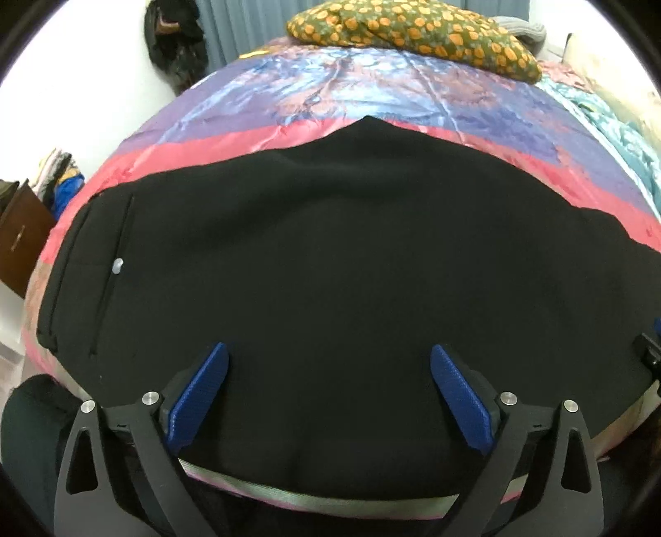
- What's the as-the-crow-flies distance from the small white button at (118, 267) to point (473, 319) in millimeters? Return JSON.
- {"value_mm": 221}
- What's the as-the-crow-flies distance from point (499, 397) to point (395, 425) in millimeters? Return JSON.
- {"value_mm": 45}
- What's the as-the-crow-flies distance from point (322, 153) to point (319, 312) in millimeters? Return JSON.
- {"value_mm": 122}
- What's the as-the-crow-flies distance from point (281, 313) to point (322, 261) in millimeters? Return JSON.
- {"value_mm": 35}
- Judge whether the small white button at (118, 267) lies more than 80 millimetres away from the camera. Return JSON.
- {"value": true}
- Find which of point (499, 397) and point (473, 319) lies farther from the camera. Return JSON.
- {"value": "point (473, 319)"}
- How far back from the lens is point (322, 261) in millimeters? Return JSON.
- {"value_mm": 132}
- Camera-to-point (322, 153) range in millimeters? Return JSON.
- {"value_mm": 175}
